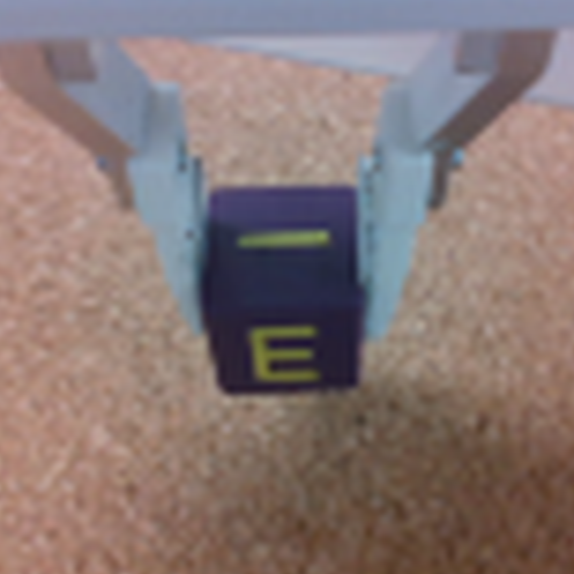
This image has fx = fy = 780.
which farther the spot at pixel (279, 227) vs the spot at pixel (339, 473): spot at pixel (339, 473)
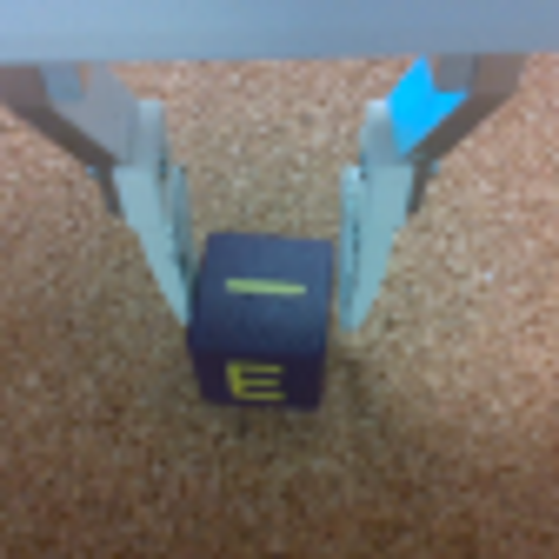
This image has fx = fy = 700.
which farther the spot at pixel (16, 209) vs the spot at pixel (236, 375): spot at pixel (16, 209)
